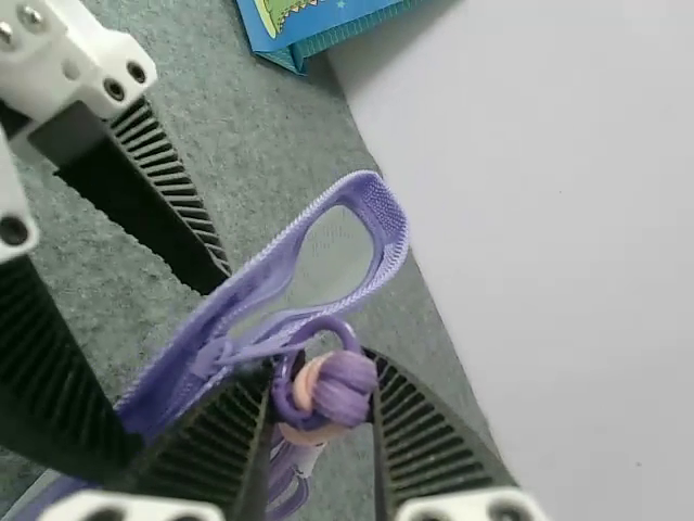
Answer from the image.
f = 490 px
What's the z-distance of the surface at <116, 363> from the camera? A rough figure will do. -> 30 cm or so.
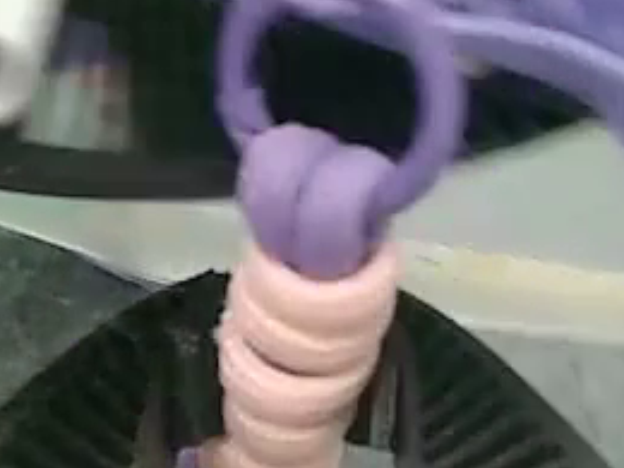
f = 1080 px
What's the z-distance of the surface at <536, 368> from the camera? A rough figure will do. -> 35 cm or so.
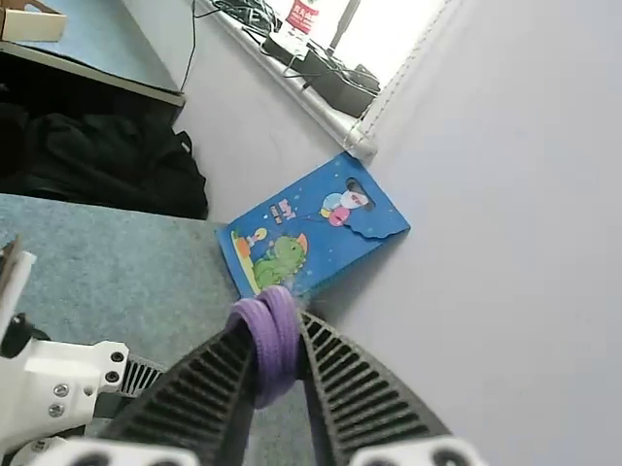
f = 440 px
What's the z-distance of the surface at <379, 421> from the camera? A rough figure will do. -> 9 cm or so.
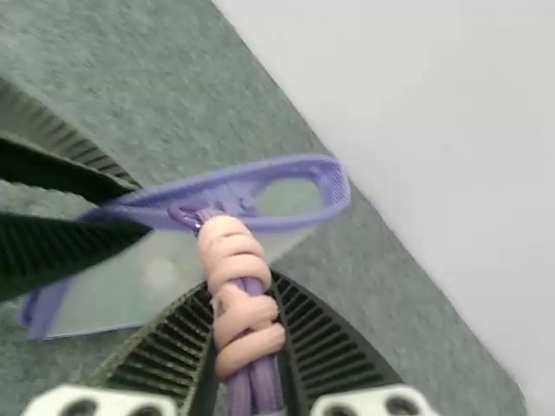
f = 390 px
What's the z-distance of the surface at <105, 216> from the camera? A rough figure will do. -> 14 cm or so.
